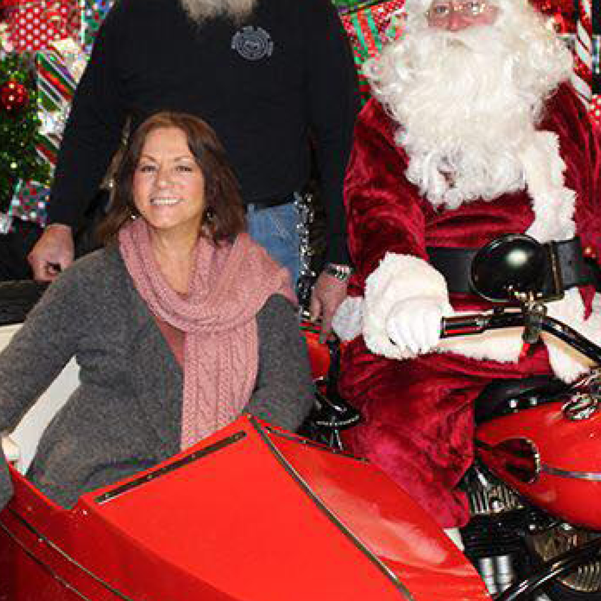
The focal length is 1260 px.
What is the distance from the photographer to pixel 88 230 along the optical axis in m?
5.70

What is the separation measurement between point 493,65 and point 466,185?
0.34 meters

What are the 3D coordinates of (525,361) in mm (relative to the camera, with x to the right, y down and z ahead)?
(531, 143, 2987)

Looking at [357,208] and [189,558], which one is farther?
[357,208]

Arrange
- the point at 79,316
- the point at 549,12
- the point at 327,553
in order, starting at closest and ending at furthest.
the point at 327,553 < the point at 79,316 < the point at 549,12

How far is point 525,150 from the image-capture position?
10.1ft

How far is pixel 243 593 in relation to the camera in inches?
78.3

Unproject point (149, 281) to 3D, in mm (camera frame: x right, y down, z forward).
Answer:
(-331, -41, 2772)

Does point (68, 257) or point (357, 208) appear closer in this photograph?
point (357, 208)

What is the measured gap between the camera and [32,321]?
2712 millimetres

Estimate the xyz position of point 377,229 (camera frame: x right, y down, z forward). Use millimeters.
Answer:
(177, -164, 2906)

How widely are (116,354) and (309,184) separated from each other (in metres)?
1.97

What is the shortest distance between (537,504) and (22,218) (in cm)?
465

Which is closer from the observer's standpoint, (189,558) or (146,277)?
(189,558)

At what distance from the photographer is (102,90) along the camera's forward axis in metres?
4.00

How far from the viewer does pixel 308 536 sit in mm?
2073

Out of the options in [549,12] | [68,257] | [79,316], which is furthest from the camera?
[549,12]

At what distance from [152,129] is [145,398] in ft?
1.97

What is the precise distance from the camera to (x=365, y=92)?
683 cm

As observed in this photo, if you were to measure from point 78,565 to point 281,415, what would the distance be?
58cm

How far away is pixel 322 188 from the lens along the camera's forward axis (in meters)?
4.19

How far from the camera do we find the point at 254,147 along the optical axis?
387 cm

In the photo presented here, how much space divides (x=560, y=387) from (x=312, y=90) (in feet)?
5.20
